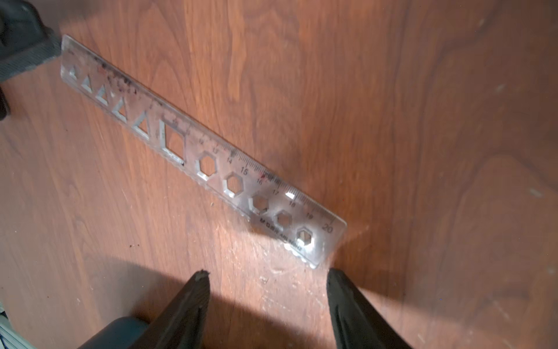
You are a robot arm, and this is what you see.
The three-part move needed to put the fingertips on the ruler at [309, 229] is 2 cm right, 2 cm up and 1 cm forward.
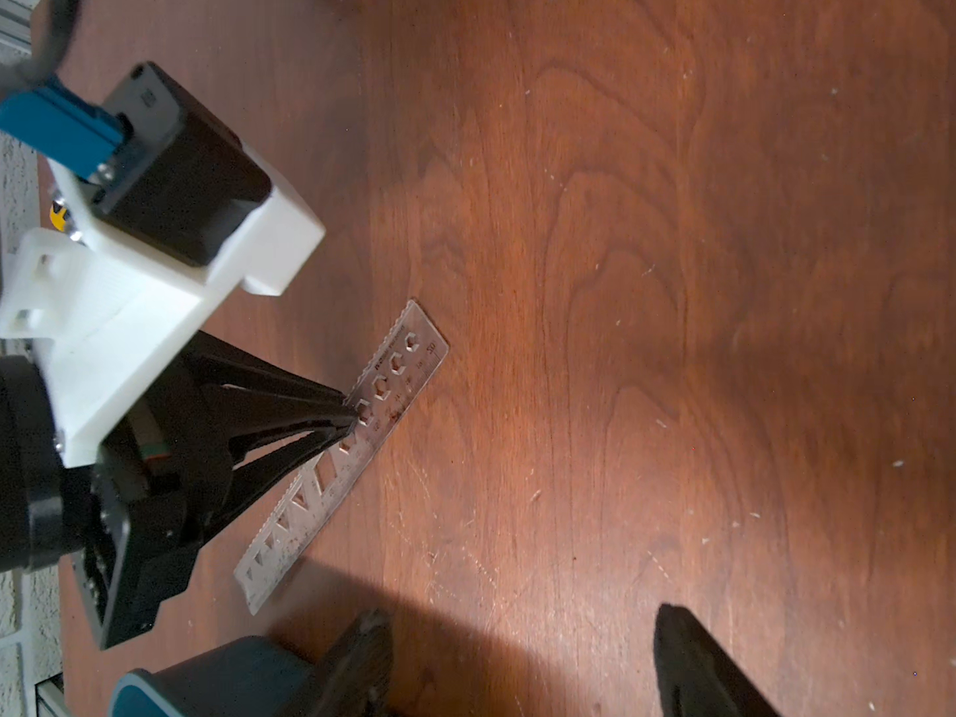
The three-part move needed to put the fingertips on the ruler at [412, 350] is 5 cm left, 1 cm up and 12 cm forward.
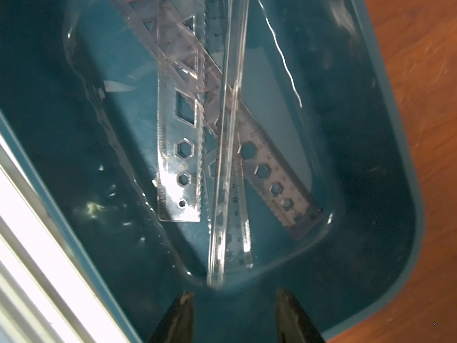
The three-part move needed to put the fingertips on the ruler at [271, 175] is 2 cm right, 1 cm up and 9 cm forward.
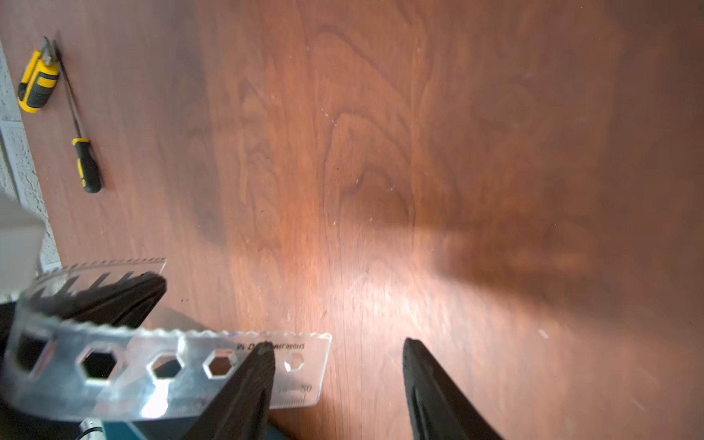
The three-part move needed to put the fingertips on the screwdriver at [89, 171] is 29 cm left, 1 cm up and 21 cm forward.
